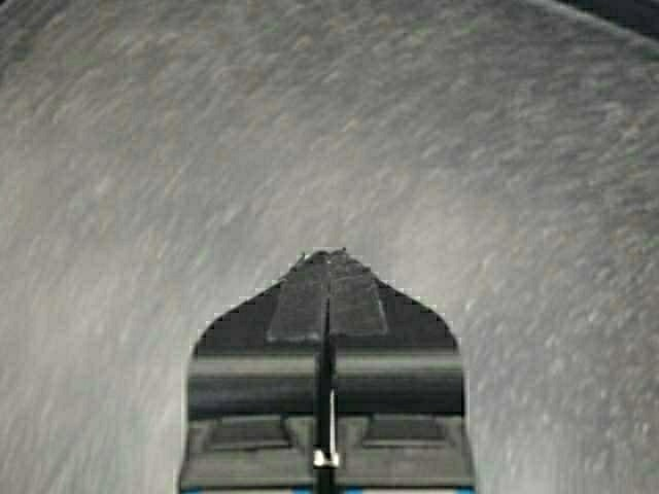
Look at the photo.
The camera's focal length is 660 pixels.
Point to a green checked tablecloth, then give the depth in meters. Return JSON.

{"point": null, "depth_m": null}

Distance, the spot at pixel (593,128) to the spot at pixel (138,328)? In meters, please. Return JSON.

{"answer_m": 1.1}

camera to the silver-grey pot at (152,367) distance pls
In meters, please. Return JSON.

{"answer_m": null}

